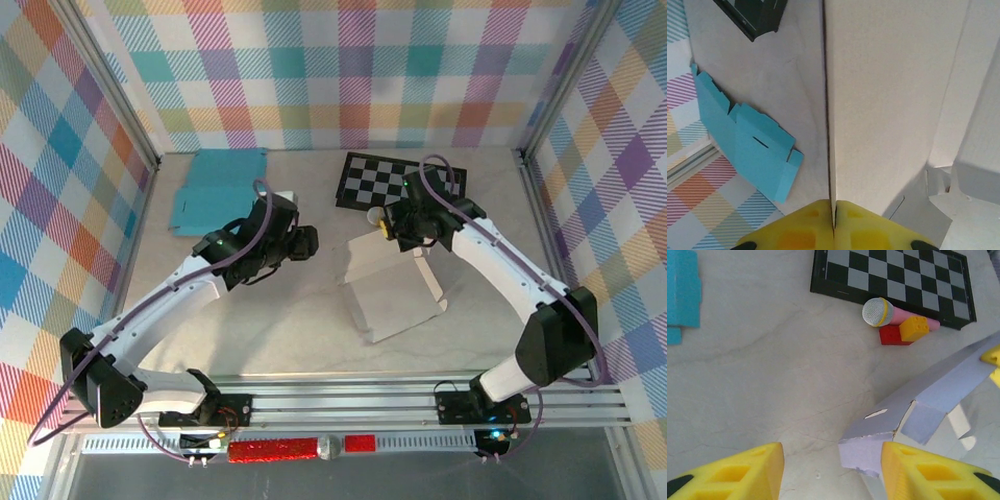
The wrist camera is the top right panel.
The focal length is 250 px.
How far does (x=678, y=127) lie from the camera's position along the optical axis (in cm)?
64.6

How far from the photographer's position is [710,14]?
40.1 centimetres

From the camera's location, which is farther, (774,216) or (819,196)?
(774,216)

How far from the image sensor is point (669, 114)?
0.592 meters

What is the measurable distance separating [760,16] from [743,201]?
0.642m

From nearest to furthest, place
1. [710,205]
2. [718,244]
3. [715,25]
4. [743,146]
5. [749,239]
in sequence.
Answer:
1. [749,239]
2. [715,25]
3. [743,146]
4. [718,244]
5. [710,205]

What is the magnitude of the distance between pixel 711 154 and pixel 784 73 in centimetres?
57.9

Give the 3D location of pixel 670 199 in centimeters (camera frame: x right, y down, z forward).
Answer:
(-47.4, 21.6, 71.5)

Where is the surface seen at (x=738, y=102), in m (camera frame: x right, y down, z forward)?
(-0.197, -0.046, 0.513)

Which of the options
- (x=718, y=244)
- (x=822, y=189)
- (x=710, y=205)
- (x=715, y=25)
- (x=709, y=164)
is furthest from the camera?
(x=709, y=164)

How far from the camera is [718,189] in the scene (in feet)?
2.528

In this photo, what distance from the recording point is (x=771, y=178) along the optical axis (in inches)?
22.05

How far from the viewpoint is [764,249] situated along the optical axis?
0.061 meters

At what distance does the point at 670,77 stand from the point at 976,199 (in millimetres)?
596

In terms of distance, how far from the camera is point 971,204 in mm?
290

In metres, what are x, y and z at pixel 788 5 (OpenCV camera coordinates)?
(-0.054, -0.142, 0.293)

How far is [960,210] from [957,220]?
21 millimetres

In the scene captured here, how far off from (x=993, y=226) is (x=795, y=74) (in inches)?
12.18

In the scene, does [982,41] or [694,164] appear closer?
[982,41]

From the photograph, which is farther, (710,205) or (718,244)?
(710,205)

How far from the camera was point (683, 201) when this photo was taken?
0.722m

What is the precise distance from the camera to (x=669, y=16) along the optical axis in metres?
0.439

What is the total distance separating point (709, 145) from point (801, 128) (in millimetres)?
527
